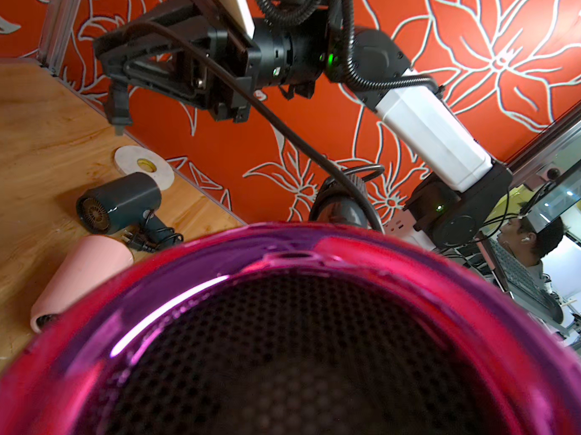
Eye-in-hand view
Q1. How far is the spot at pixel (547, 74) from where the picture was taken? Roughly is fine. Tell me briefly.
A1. 532mm.

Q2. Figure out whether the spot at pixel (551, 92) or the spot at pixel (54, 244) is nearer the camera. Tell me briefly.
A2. That would be the spot at pixel (54, 244).

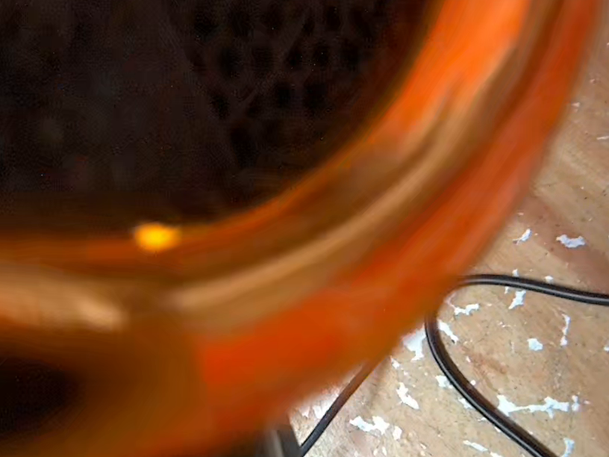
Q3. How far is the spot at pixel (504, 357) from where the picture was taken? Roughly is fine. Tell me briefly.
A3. 257mm.

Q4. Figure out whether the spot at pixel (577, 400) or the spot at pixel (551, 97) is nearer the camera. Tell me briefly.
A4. That would be the spot at pixel (551, 97).

